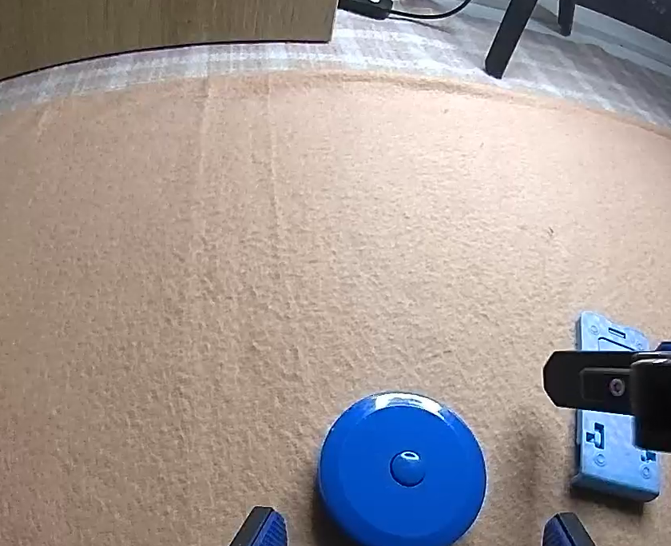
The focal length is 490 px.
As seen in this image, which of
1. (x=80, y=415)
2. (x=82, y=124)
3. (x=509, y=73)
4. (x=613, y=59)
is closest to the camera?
(x=80, y=415)

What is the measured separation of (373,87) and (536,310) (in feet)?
0.53

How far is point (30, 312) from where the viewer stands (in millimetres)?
163

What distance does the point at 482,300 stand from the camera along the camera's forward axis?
18.7 cm

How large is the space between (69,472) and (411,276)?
0.14 m

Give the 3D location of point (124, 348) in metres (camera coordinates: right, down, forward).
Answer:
(-0.073, 0.022, 0.159)

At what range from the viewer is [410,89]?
0.28 m

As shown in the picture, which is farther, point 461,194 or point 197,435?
point 461,194

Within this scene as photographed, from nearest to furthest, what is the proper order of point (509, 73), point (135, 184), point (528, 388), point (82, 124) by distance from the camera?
point (528, 388) → point (135, 184) → point (82, 124) → point (509, 73)

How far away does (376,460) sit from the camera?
0.405ft

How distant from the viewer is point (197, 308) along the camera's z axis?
0.17 meters

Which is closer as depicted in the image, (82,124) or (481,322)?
(481,322)

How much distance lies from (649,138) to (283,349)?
1.028 ft

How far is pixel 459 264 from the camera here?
19.7 centimetres

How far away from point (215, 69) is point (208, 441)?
0.725 feet

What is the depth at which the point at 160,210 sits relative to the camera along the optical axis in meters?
0.20

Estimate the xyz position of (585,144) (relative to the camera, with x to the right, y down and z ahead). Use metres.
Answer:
(0.151, -0.088, 0.278)

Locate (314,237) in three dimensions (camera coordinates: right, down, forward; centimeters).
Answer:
(-0.8, -1.4, 19.6)

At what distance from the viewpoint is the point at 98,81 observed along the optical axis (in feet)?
0.86

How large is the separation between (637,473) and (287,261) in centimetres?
15.1

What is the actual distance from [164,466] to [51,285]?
0.287 feet

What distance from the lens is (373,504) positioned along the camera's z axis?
11.8 cm

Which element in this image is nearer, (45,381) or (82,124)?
(45,381)
